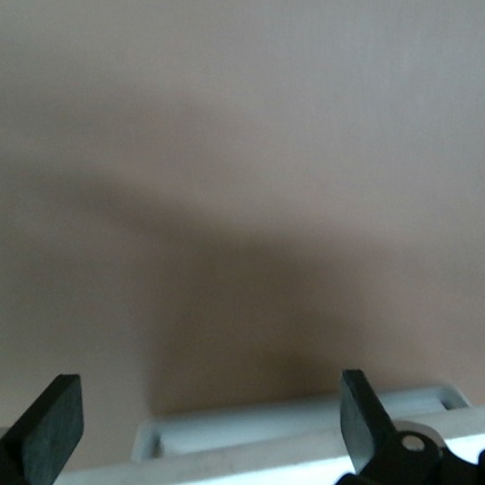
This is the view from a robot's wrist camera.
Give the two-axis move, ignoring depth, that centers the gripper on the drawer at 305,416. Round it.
7 cm right and 13 cm down.
